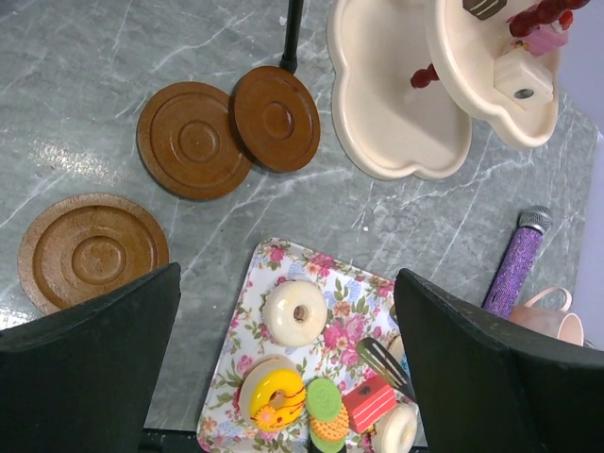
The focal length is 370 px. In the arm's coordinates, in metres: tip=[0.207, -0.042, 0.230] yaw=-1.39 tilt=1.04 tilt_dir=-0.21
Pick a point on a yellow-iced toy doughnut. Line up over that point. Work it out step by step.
Yellow-iced toy doughnut: at (274, 391)
Where the gripper would land: (164, 256)
Error right in the image ≈ 0.101 m
Error up in the image ≈ -0.131 m
Image right, in the arm's axes = (cos(yaw), sin(yaw)) = (cos(-1.39), sin(-1.39)) = (0.180, -0.984)
Image up, in the arm's axes = (-sin(yaw), cos(yaw)) = (0.984, 0.180)
Move = error right × image right + error up × image up = 0.101 × (0.180, -0.984) + (-0.131) × (0.984, 0.180) = (-0.111, -0.123) m
New position = tip + move = (0.207, -0.042) + (-0.111, -0.123) = (0.096, -0.165) m
Length of the move = √((-0.111)² + (-0.123)²) = 0.166 m
Already lined up (within 0.02 m)? 0.166 ≥ 0.02, so no
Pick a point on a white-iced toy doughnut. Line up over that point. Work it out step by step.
White-iced toy doughnut: at (294, 311)
Where the gripper would land: (164, 256)
Error right in the image ≈ 0.132 m
Error up in the image ≈ -0.059 m
Image right, in the arm's axes = (cos(yaw), sin(yaw)) = (cos(-1.39), sin(-1.39)) = (0.180, -0.984)
Image up, in the arm's axes = (-sin(yaw), cos(yaw)) = (0.984, 0.180)
Move = error right × image right + error up × image up = 0.132 × (0.180, -0.984) + (-0.059) × (0.984, 0.180) = (-0.034, -0.141) m
New position = tip + move = (0.207, -0.042) + (-0.034, -0.141) = (0.173, -0.183) m
Length of the move = √((-0.034)² + (-0.141)²) = 0.145 m
Already lined up (within 0.02 m)? 0.145 ≥ 0.02, so no
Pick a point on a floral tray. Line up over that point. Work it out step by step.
Floral tray: at (357, 296)
Where the gripper would land: (164, 256)
Error right in the image ≈ 0.228 m
Error up in the image ≈ -0.051 m
Image right, in the arm's axes = (cos(yaw), sin(yaw)) = (cos(-1.39), sin(-1.39)) = (0.180, -0.984)
Image up, in the arm's axes = (-sin(yaw), cos(yaw)) = (0.984, 0.180)
Move = error right × image right + error up × image up = 0.228 × (0.180, -0.984) + (-0.051) × (0.984, 0.180) = (-0.009, -0.234) m
New position = tip + move = (0.207, -0.042) + (-0.009, -0.234) = (0.198, -0.276) m
Length of the move = √((-0.009)² + (-0.234)²) = 0.234 m
Already lined up (within 0.02 m)? 0.234 ≥ 0.02, so no
